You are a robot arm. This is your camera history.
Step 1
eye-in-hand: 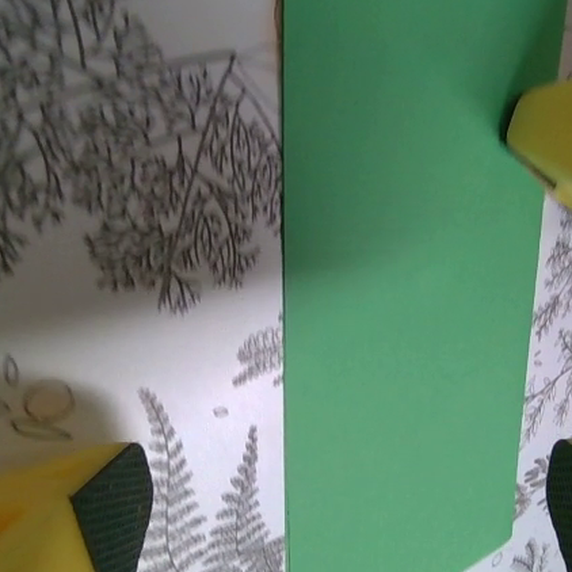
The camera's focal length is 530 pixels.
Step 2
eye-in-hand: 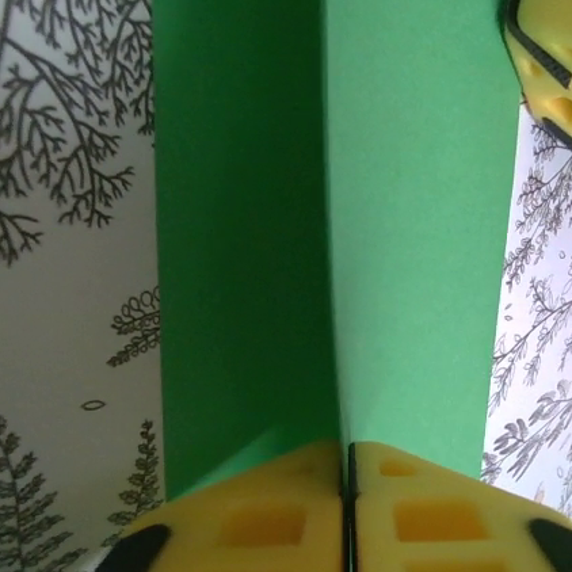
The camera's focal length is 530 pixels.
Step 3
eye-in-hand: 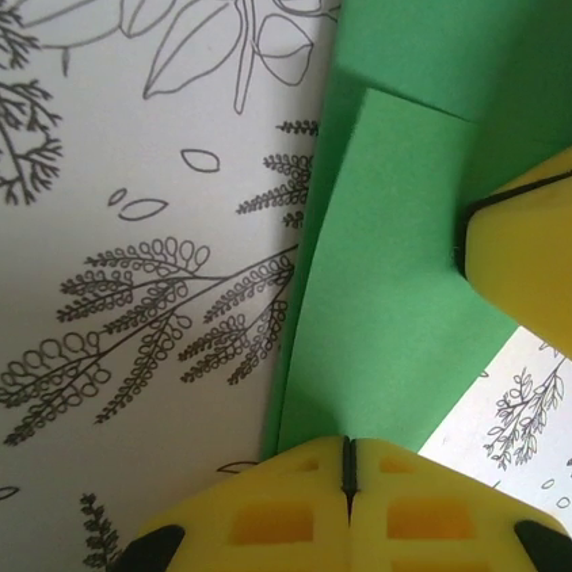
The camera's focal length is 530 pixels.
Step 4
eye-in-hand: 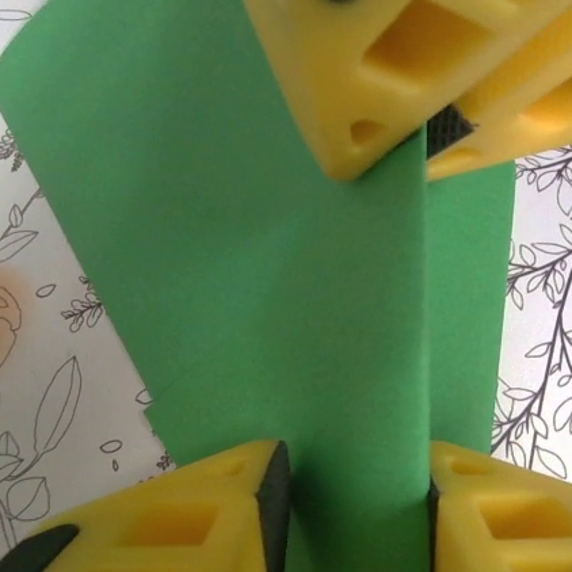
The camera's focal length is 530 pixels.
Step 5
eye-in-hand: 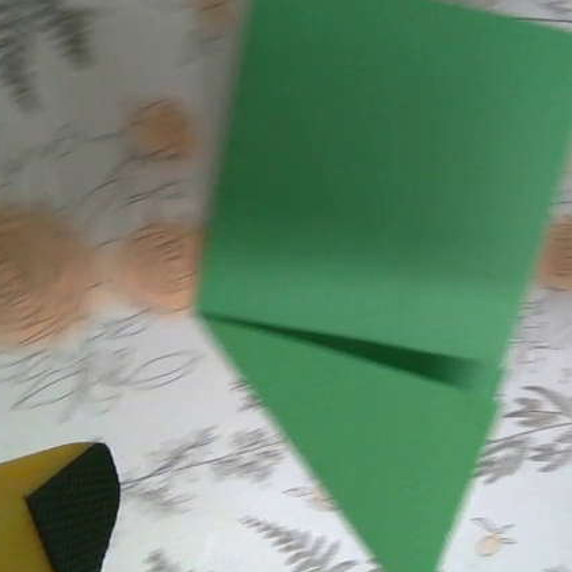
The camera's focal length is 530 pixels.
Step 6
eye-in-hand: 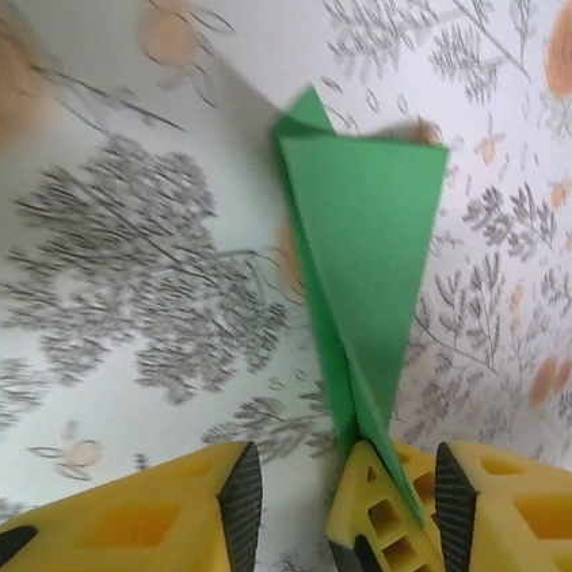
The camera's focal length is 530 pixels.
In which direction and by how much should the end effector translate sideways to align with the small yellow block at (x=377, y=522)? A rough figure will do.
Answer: Right 12 mm.
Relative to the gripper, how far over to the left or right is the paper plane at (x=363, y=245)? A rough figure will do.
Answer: Right 7 mm.
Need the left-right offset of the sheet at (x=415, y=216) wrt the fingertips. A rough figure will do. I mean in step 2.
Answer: Right 15 mm.
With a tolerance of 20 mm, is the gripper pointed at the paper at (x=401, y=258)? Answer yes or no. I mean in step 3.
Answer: No.
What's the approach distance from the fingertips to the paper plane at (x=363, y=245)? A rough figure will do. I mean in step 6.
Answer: ~97 mm.
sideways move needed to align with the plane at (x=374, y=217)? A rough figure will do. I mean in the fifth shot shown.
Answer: Right 9 mm.
